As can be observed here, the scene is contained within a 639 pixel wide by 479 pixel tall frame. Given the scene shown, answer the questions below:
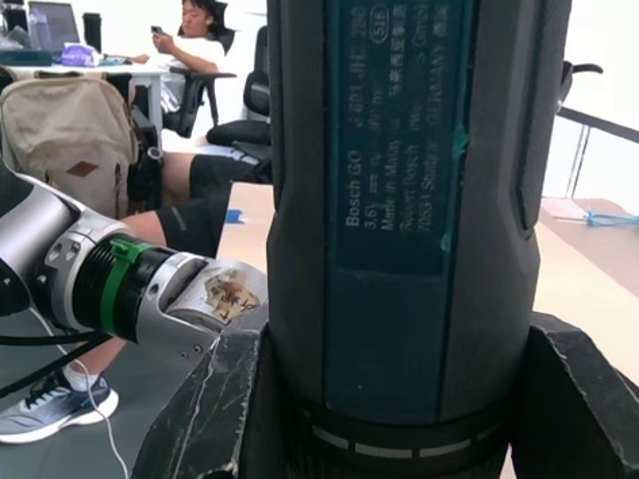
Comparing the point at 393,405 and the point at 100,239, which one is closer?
the point at 393,405

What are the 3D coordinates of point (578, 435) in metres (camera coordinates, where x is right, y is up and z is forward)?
(0.031, -0.024, 0.061)

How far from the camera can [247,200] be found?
0.672 m

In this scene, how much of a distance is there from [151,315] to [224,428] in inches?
8.47

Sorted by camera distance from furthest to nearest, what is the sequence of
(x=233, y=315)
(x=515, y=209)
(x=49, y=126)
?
(x=49, y=126), (x=233, y=315), (x=515, y=209)

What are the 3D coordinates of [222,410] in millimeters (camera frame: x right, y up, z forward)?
(-11, -20, 63)

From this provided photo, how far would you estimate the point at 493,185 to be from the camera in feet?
0.195

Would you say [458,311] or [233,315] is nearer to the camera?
[458,311]

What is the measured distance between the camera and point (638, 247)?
59.7cm

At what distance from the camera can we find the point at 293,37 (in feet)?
0.204

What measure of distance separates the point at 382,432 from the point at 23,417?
1350mm

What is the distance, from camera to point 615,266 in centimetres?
54.1

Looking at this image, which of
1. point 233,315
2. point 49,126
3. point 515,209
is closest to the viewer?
point 515,209

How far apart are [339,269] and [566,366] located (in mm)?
32

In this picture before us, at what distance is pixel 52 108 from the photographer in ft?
3.863

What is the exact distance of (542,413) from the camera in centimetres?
7.1

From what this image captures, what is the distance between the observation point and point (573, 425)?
6.2 centimetres

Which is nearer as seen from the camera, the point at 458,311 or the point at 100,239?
the point at 458,311

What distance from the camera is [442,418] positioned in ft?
0.228

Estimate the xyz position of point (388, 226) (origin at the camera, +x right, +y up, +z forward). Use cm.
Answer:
(0.8, 0.2, 6.2)

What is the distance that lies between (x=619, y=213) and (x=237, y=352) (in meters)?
0.761
